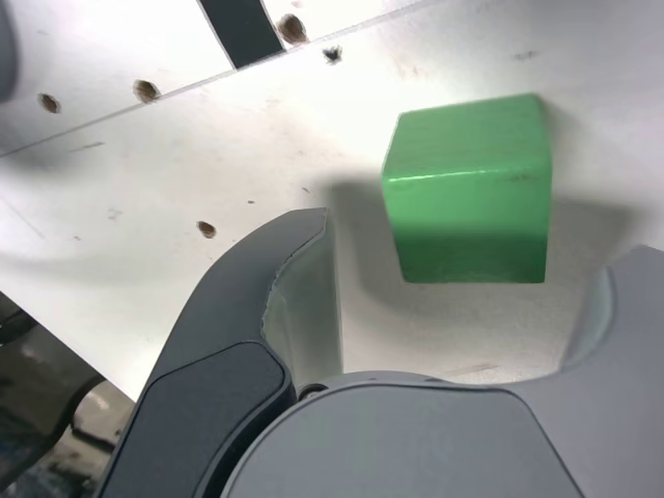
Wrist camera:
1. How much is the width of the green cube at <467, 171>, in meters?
Close to 0.039 m.
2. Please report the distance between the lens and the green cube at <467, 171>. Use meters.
Its depth is about 0.097 m.
